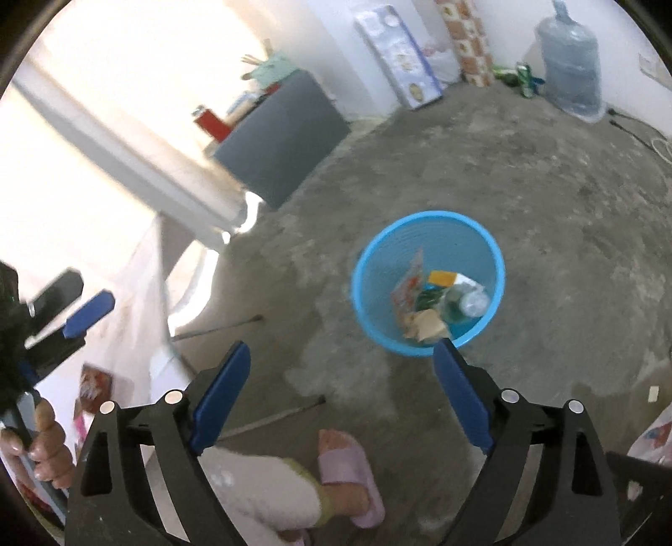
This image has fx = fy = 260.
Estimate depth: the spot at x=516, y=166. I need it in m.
0.591 meters
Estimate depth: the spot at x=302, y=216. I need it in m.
0.960 meters
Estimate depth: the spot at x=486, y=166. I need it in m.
0.646 meters
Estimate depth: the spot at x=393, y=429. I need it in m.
0.465 meters
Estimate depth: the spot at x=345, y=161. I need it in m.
1.002 meters
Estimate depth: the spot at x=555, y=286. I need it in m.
0.418 meters
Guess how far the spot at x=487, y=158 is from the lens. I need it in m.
0.657 meters
